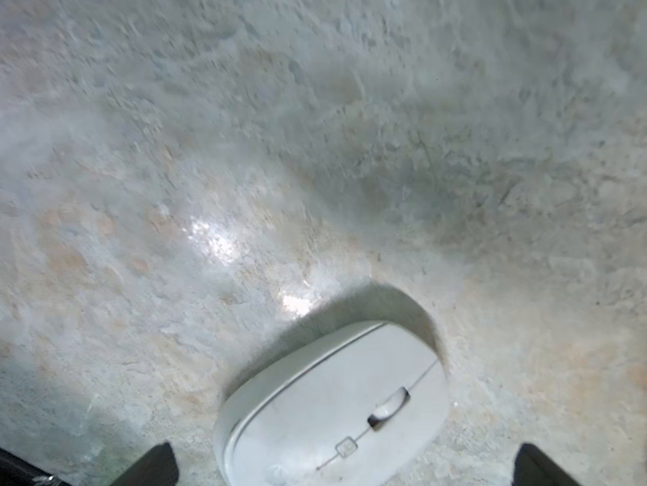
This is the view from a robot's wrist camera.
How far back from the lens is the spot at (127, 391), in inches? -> 5.9 in
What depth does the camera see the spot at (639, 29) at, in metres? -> 0.101 m
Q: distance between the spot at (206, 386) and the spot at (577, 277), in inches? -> 6.0 in
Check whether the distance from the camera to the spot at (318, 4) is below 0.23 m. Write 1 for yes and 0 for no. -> 1
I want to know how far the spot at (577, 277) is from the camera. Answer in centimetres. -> 12.3 cm
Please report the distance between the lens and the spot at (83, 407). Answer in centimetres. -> 15.5 cm
